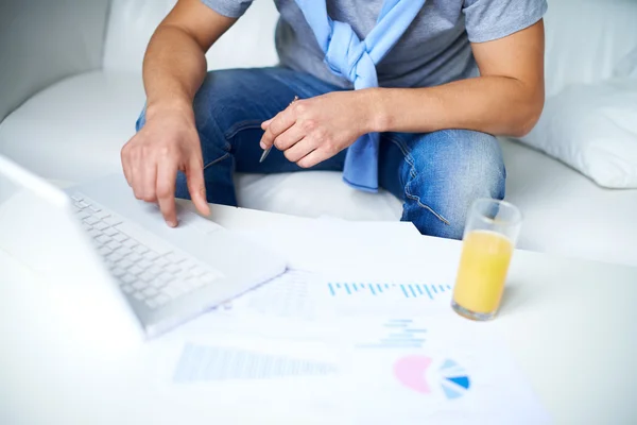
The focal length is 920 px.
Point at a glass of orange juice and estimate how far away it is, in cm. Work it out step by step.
Pixel: (485, 257)
Edges: (471, 319), (499, 201)
Size in pixels = sqrt((499 - 471)^2 + (319 - 201)^2) = 121 px
Actual size ≈ 13.6 cm
Distance = focal length * actual size / size in pixels = 920 * 13.6 / 121 = 103.4 cm
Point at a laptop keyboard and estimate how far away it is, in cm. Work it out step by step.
Pixel: (141, 257)
Edges: (71, 198), (191, 291)
Size in pixels = sqrt((191 - 71)^2 + (291 - 198)^2) = 152 px
Actual size ≈ 17.8 cm
Distance = focal length * actual size / size in pixels = 920 * 17.8 / 152 = 107.7 cm
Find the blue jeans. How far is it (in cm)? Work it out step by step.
Pixel: (401, 156)
Edges: (140, 118), (503, 188)
Size in pixels = sqrt((503 - 140)^2 + (188 - 118)^2) = 370 px
Actual size ≈ 57.6 cm
Distance = focal length * actual size / size in pixels = 920 * 57.6 / 370 = 143.2 cm
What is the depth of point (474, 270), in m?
1.02
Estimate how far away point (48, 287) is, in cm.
104.7
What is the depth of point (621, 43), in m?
1.86
